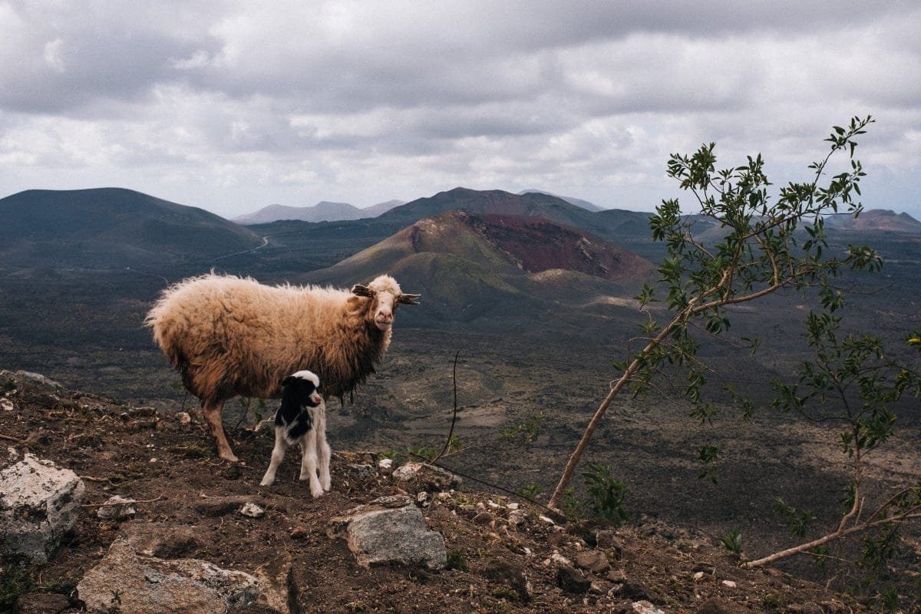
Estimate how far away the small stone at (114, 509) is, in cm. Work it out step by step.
Edges: (96, 511), (136, 511)
Actual span ~ 26.3 cm
Apparent span = 136 - 96 = 40 px
Focal length ~ 670 px
Distance = focal length * actual span / apparent span = 670 * 26.3 / 40 = 440.5 cm
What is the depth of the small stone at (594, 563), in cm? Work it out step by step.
Edges: (574, 561), (609, 561)
Actual span ~ 26.2 cm
Apparent span = 609 - 574 = 35 px
Distance = focal length * actual span / apparent span = 670 * 26.2 / 35 = 501.5 cm
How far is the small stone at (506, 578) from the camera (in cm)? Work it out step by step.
Edges: (483, 567), (530, 596)
Actual span ~ 36.5 cm
Apparent span = sqrt((530 - 483)**2 + (596 - 567)**2) = 55 px
Distance = focal length * actual span / apparent span = 670 * 36.5 / 55 = 444.6 cm
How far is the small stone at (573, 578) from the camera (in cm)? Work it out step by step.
Edges: (556, 581), (590, 581)
Actual span ~ 23.7 cm
Apparent span = 590 - 556 = 34 px
Distance = focal length * actual span / apparent span = 670 * 23.7 / 34 = 467.0 cm
